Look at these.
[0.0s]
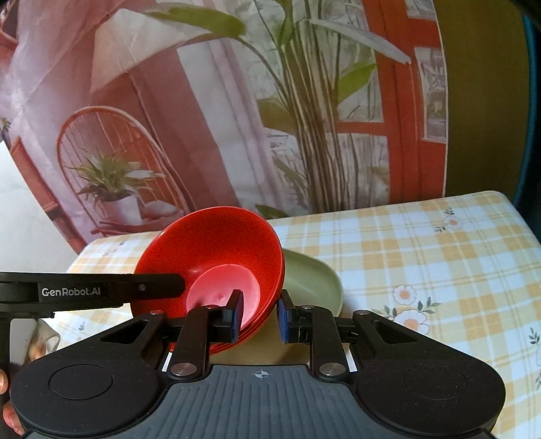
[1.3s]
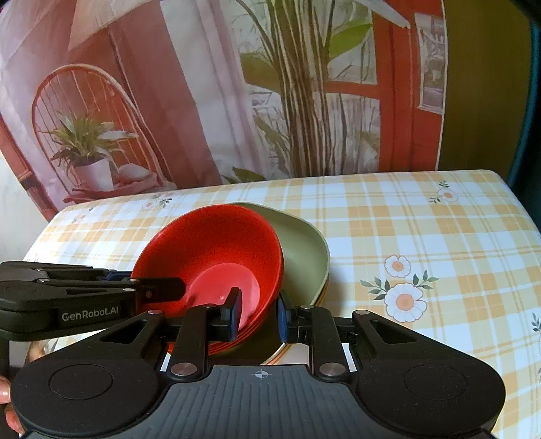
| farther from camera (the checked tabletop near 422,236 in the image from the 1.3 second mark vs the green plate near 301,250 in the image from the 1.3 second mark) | The checked tabletop. |
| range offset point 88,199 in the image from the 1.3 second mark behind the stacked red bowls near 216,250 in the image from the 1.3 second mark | 0.408 m. |
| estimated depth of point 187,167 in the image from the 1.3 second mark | 0.477 m. |
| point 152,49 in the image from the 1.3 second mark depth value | 0.297 m. |
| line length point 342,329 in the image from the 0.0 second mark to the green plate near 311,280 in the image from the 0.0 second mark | 0.156 m. |
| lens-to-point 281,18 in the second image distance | 0.241 m. |
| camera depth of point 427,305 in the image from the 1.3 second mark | 0.181 m. |
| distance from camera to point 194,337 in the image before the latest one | 0.072 m. |
